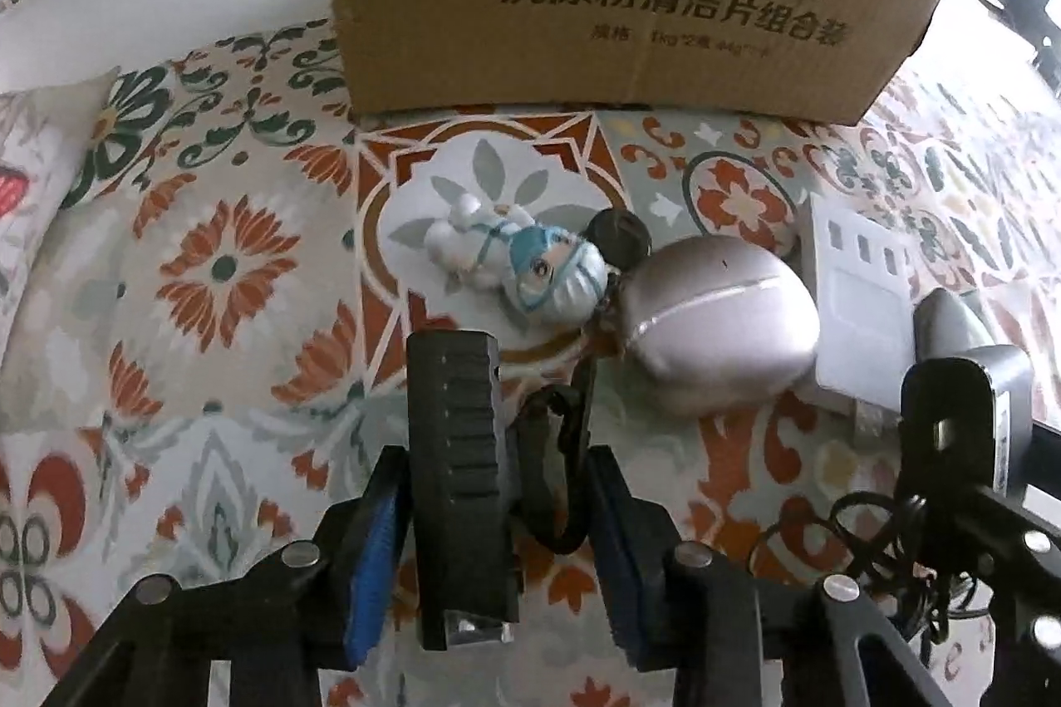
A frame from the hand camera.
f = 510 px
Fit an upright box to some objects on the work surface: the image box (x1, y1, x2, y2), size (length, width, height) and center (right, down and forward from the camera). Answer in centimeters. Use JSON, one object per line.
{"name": "silver oval object", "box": [616, 236, 819, 417], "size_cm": [6.0, 4.6, 2.7], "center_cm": [5.2, -0.6, 13.9]}
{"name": "blue white figurine", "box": [425, 194, 608, 327], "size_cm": [5.1, 2.5, 2.6], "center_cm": [-0.4, -2.4, 14.0]}

